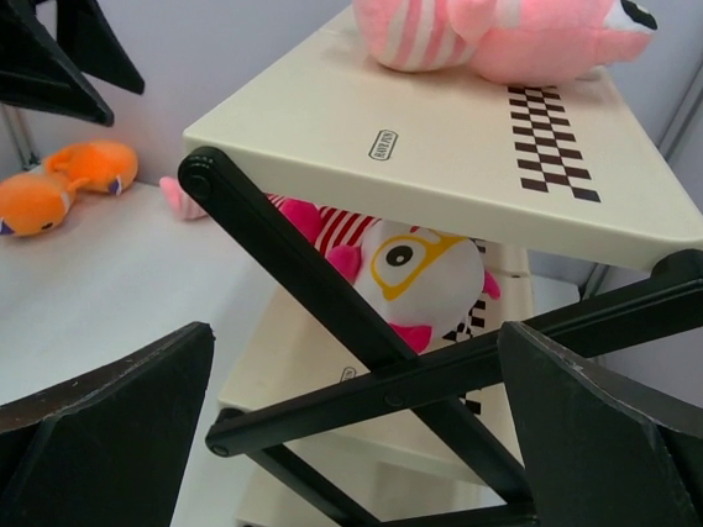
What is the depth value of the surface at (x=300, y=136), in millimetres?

approximately 233 millimetres

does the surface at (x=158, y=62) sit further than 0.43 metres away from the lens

yes

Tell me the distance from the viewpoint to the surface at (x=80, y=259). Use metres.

approximately 0.799 metres

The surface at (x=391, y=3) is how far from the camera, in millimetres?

approximately 292 millimetres

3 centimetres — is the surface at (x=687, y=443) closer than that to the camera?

no

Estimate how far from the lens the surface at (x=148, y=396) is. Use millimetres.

approximately 106 millimetres

